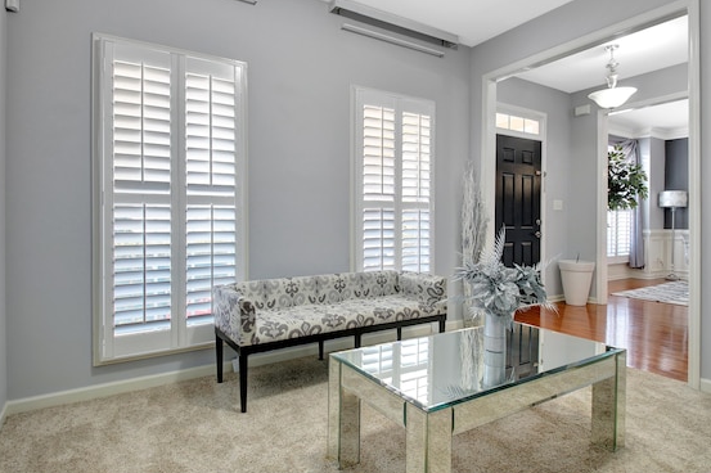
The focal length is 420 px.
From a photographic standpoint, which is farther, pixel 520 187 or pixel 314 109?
pixel 520 187

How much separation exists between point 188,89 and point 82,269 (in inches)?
53.7

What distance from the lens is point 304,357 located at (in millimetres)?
3344

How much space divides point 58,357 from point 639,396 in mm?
3594

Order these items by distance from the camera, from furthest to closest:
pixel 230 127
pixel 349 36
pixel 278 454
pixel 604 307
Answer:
1. pixel 604 307
2. pixel 349 36
3. pixel 230 127
4. pixel 278 454

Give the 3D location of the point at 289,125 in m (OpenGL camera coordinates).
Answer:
(-0.52, 0.88, -3.31)

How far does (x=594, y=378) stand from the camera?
193 cm

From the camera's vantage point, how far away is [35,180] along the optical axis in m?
2.38

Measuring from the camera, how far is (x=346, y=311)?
2.87 m

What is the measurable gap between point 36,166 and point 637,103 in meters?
6.11

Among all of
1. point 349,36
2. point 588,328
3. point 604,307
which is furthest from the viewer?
point 604,307

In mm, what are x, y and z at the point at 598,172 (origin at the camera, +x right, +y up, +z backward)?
(3200, 833, -5739)

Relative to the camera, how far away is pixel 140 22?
2.72 m

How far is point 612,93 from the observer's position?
464 cm

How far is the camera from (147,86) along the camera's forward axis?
8.76ft

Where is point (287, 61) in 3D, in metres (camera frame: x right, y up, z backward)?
(-0.54, 1.38, -3.31)

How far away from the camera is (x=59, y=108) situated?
2.45 metres

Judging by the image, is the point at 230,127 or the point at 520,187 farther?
the point at 520,187

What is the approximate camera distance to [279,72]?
3.27 metres

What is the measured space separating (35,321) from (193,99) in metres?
1.71

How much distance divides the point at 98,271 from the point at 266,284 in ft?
3.58

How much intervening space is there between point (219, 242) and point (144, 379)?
104 centimetres
